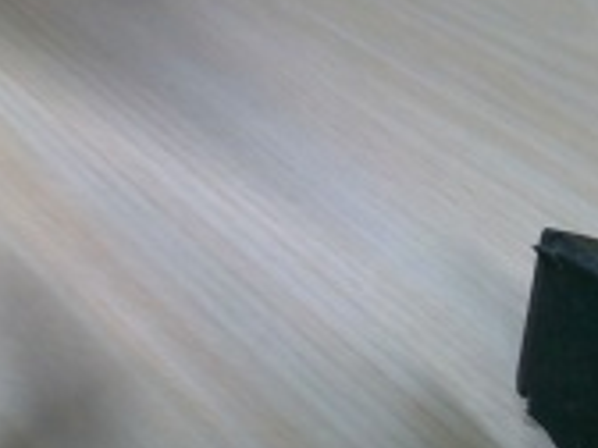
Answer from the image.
Can you tell how far the spot at pixel column 90, row 296 is from the camera? [cm]
Answer: 12 cm, roughly.
Work out whether the spot at pixel column 443, row 83 or the spot at pixel column 72, row 353 is the more distant one.
Answer: I'd go with the spot at pixel column 443, row 83.
How far away does the spot at pixel column 525, row 83 sit from the point where this was shot? [cm]
Answer: Close to 15 cm.
Check which of the spot at pixel column 549, row 243 and the spot at pixel column 222, row 40 is farther from the camera.
Answer: The more distant is the spot at pixel column 222, row 40.
Give me the range from the camera to the spot at pixel column 16, row 382. [cm]
Answer: Approximately 11 cm.
How far is the spot at pixel column 72, row 353 from the spot at pixel column 525, row 83? [cm]
Answer: I get 10 cm.
